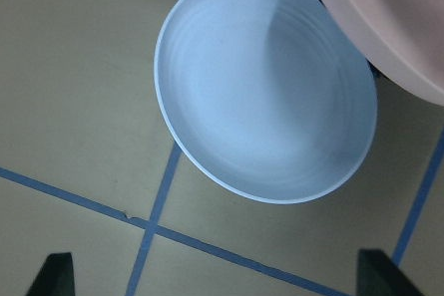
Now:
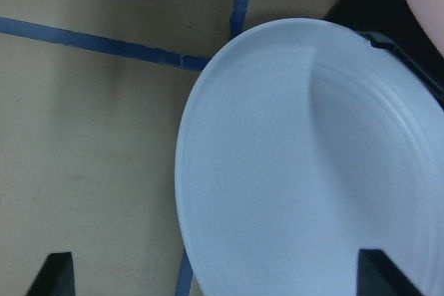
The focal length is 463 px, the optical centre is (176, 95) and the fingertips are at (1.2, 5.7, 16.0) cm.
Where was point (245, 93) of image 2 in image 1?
[221, 18]
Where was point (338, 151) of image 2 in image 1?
[282, 67]
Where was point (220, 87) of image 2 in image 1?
[202, 9]
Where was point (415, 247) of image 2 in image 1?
[324, 139]
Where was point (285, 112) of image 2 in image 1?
[248, 34]
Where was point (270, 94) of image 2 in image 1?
[240, 21]
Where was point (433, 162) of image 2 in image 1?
[353, 90]
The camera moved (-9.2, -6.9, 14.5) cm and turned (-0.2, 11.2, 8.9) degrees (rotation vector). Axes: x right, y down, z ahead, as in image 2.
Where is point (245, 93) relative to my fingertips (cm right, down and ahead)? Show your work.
Match in image 1: (221, 18)
Lens distortion: small
With the camera's turn undone = (221, 18) rotated by (0.2, -11.2, -8.9) degrees = (118, 17)
Parallax in x = 118 - 245 = -127 px
Pixels from centre = 118 - 176 = -58 px
Depth = (focal length * move right - pixels from centre * move ahead) / parallax = (463 * (-9.2) - (-58) * 14.5) / (-127) = (-4259.6 - (-841)) / (-127) = -3418.6 / (-127) = 26.9 cm
Right of the camera = (x - centre x) * depth / focal length = (245 - 176) * 26.9 / 463 = 4.0 cm
Down from the camera = (y - centre y) * depth / focal length = (93 - 95) * 26.9 / 463 = -0.1 cm
From the fingertips = (right, down, depth) - fingertips = (4.0, -0.1, 26.9) - (1.2, 5.7, 16.0) = (2.8, -5.8, 10.9) cm
If I closed now, would that point be between the fingertips? no
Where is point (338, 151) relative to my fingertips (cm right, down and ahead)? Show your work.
Match in image 1: (282, 67)
Lens distortion: small
With the camera's turn undone = (282, 67) rotated by (0.2, -11.2, -8.9) degrees = (185, 57)
Parallax in x = 185 - 338 = -153 px
Pixels from centre = 185 - 176 = 9 px
Depth = (focal length * move right - pixels from centre * move ahead) / parallax = (463 * (-9.2) - 9 * 14.5) / (-153) = (-4259.6 - 130.5) / (-153) = -4390.1 / (-153) = 28.7 cm
Right of the camera = (x - centre x) * depth / focal length = (338 - 176) * 28.7 / 463 = 10.0 cm
Down from the camera = (y - centre y) * depth / focal length = (151 - 95) * 28.7 / 463 = 3.5 cm
From the fingertips = (right, down, depth) - fingertips = (10.0, 3.5, 28.7) - (1.2, 5.7, 16.0) = (8.8, -2.2, 12.7) cm
If I closed now, would that point be between the fingertips? no
